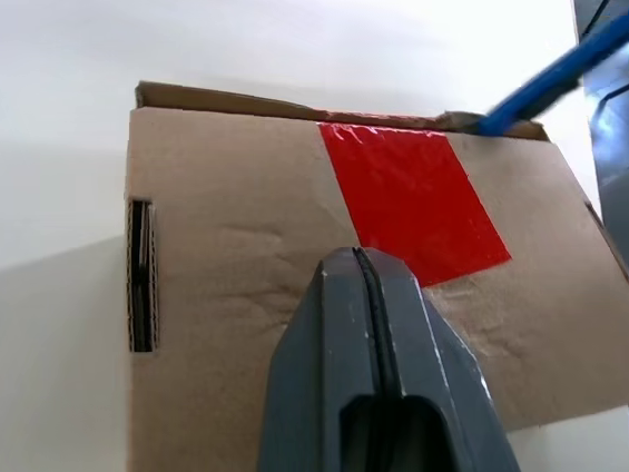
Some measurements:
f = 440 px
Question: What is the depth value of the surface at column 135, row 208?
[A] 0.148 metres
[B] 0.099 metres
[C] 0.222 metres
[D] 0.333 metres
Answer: [B]

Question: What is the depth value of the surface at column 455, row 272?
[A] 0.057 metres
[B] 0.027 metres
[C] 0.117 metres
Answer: [C]

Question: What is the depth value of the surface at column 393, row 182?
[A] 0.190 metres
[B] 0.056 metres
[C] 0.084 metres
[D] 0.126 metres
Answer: [D]

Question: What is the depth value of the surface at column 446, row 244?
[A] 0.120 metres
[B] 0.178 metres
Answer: [A]

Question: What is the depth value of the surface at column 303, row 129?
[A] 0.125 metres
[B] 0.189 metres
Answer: [A]

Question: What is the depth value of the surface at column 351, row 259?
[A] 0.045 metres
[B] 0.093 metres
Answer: [B]

